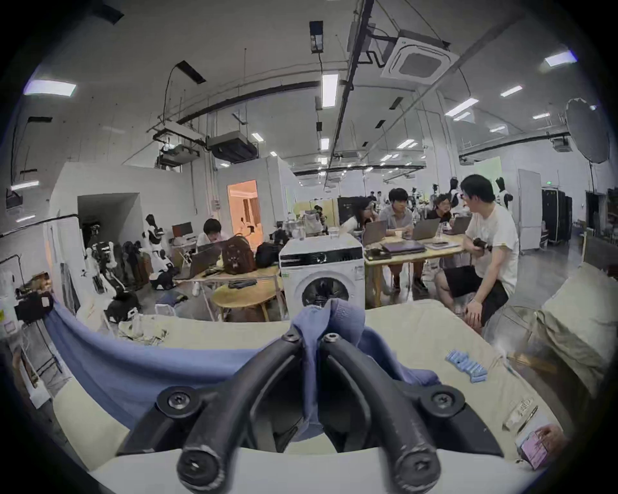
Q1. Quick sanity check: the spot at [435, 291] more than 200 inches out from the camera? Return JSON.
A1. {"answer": false}

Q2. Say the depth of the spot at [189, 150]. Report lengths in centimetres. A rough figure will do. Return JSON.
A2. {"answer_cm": 433}

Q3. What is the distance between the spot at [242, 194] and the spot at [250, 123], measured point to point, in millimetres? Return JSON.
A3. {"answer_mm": 3010}

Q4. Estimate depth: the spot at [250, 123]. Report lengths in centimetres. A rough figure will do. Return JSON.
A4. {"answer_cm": 603}

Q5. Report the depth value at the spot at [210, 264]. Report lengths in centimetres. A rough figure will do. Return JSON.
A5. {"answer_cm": 143}

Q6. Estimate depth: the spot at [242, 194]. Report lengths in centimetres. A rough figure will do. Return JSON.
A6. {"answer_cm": 635}

